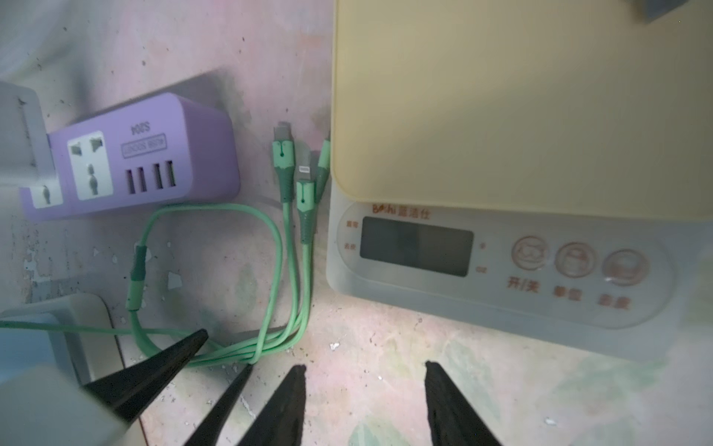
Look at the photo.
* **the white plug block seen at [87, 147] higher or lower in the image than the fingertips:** Higher.
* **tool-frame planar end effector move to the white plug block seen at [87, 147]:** 6.6 inches left, then 2.4 inches up.
